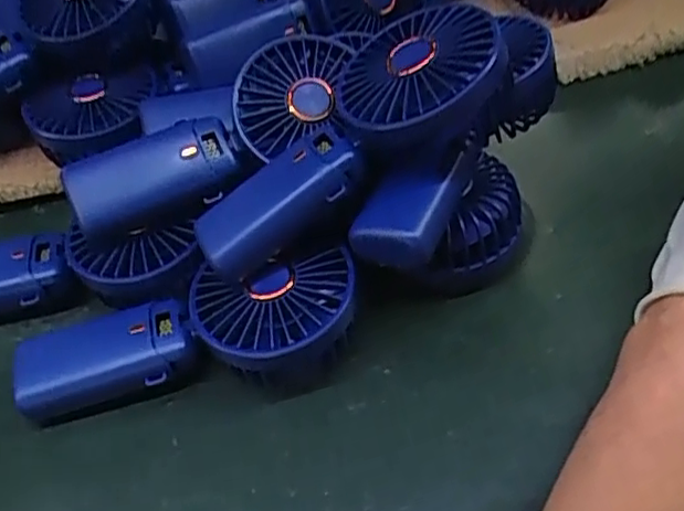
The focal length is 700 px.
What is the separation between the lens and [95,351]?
1.205ft

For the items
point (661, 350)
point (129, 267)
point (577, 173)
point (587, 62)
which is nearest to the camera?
point (661, 350)

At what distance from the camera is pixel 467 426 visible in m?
0.354

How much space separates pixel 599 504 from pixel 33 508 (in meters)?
0.259

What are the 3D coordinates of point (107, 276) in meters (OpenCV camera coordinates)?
(-0.129, 0.012, 0.390)

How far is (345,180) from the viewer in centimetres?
34.5

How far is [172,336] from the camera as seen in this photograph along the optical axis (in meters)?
0.368

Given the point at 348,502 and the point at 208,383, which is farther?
the point at 208,383

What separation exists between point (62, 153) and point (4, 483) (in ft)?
0.692

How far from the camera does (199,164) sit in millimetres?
386

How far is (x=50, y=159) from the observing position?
47.7cm

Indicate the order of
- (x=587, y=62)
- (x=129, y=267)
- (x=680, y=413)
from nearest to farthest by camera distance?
(x=680, y=413) < (x=129, y=267) < (x=587, y=62)

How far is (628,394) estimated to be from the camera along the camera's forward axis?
30.9cm

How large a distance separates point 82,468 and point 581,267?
300mm

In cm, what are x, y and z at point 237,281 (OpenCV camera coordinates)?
(-5.4, 1.4, 36.1)

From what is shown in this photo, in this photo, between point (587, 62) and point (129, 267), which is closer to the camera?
point (129, 267)

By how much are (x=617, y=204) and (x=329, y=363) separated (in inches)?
8.48

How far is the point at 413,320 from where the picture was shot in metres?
0.400

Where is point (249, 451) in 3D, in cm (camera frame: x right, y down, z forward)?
(-4.7, 9.9, 35.5)

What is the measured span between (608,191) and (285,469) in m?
0.272

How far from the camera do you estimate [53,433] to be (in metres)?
0.373

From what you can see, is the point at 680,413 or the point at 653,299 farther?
the point at 653,299

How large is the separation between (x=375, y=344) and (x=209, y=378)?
0.299 feet
